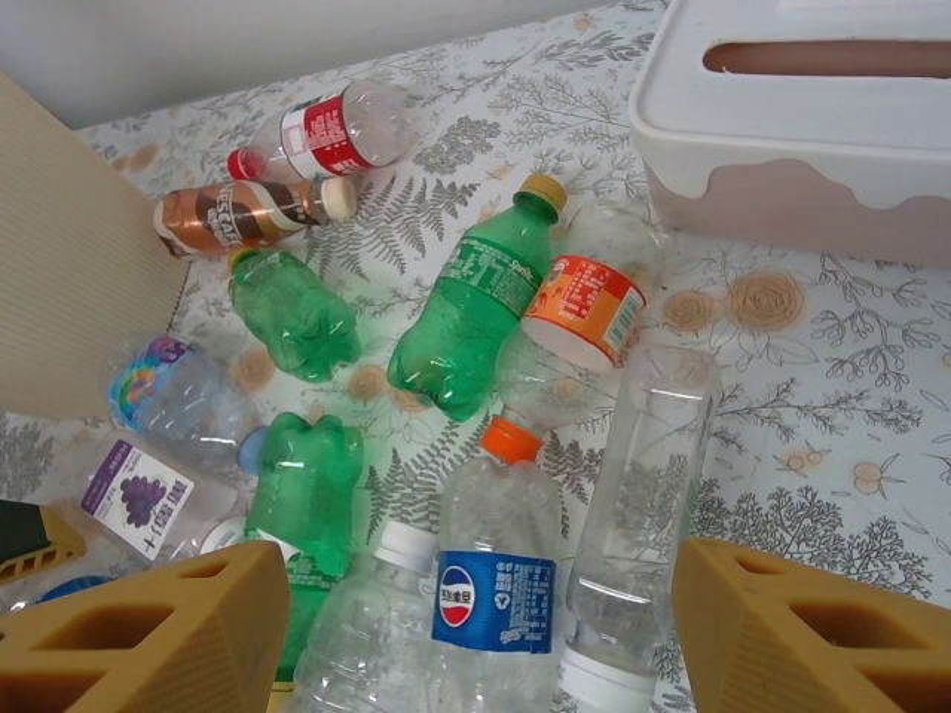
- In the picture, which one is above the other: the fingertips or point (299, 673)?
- the fingertips
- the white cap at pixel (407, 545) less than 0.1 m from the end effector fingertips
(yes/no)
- no
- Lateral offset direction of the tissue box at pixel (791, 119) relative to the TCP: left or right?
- right
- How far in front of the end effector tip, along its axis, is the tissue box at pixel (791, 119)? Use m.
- 0.222 m
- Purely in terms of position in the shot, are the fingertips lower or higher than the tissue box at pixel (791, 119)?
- lower
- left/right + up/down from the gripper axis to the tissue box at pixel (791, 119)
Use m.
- right by 0.145 m and up by 0.051 m
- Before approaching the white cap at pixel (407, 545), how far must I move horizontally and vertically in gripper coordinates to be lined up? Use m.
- left by 0.036 m and down by 0.150 m
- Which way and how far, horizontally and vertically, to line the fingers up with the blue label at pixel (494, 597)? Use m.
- right by 0.007 m and down by 0.141 m
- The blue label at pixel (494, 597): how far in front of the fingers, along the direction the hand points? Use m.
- 0.118 m
